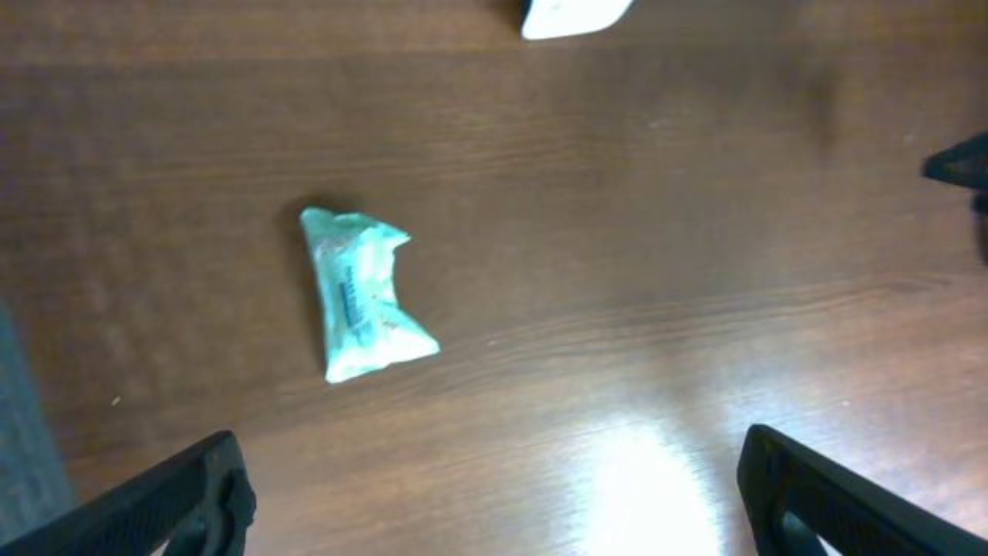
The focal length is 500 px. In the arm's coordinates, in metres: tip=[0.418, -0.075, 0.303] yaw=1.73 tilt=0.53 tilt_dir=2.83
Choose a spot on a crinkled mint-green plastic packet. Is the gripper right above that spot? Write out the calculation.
Crinkled mint-green plastic packet: at (375, 339)
Going straight down, the gripper lands at: (396, 329)
Error right in the picture ≈ -0.014 m
Error up in the picture ≈ -0.007 m
Picture right, in the arm's axes = (cos(yaw), sin(yaw)) = (cos(1.73), sin(1.73)) = (-0.159, 0.987)
Picture up, in the arm's axes = (-sin(yaw), cos(yaw)) = (-0.987, -0.159)
Move = error right × picture right + error up × picture up = -0.014 × (-0.159, 0.987) + (-0.007) × (-0.987, -0.159) = (0.009, -0.013) m
Target = tip + move = (0.418, -0.075) + (0.009, -0.013) = (0.427, -0.088) m
Length of the move = √(0.009² + (-0.013)²) = 0.016 m
Lined up (within 0.02 m)? 0.016 < 0.02, so yes
